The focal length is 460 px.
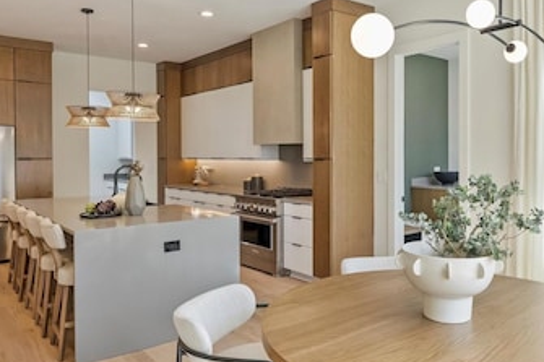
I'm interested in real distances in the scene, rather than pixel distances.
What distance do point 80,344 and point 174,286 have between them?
2.29 feet

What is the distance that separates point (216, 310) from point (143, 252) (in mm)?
1625

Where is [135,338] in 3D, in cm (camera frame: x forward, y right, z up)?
(344, -93, -110)

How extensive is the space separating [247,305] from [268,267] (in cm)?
320

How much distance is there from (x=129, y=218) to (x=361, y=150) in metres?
2.24

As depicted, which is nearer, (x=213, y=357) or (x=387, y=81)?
(x=213, y=357)

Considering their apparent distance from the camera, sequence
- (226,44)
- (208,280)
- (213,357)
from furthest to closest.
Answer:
(226,44) > (208,280) > (213,357)

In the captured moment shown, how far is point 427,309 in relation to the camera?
1522mm

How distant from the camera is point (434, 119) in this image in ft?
22.0

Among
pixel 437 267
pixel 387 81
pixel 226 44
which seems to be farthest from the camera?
pixel 226 44

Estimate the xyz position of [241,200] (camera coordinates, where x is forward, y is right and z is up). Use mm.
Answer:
(5803, -349, -231)

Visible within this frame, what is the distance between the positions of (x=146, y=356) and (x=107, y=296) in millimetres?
493

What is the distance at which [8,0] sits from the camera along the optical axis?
4761 millimetres

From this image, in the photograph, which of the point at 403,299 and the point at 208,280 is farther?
the point at 208,280

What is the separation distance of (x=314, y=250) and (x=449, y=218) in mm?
3176

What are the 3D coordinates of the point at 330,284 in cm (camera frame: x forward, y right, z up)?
(200, 26, -45)

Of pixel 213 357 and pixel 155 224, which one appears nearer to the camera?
pixel 213 357

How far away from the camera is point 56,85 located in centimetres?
701

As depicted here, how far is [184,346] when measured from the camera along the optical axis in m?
1.75

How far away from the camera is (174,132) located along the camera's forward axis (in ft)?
25.4

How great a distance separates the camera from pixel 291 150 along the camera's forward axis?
6098 millimetres

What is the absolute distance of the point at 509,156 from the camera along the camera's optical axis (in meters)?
3.46

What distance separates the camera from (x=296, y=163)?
20.0ft
